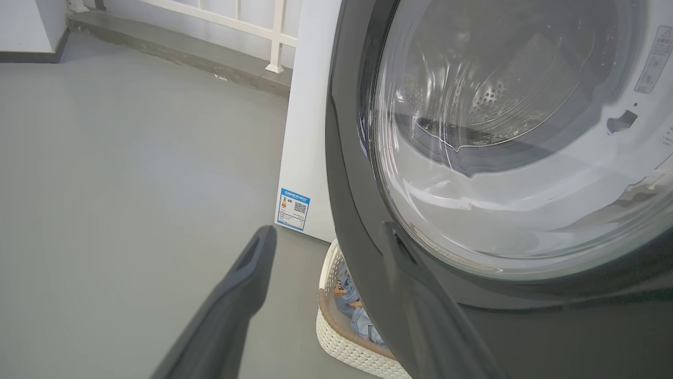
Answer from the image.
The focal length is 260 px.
Q1. camera to the spot at (202, 277) longer than camera to the spot at (384, 369)?
A1. yes

Q2. Along the viewing direction, how far away is the spot at (51, 170)? [cm]
A2. 58.4 cm

Q3. Measure the spot at (151, 59) to the spot at (50, 24), straight line. [cm]
A3. 36.3 cm

Q4. What's the depth to the spot at (118, 360)? [cm]
A4. 36.9 cm

Q5. From the camera, how far is the spot at (151, 59)? [cm]
A5. 115.4 cm

Q6. Is the spot at (50, 24) more distant from the camera than 200 cm?
A6. no

Q7. I need to know if the spot at (94, 265) is closer than 87 cm to the camera.
A7. yes

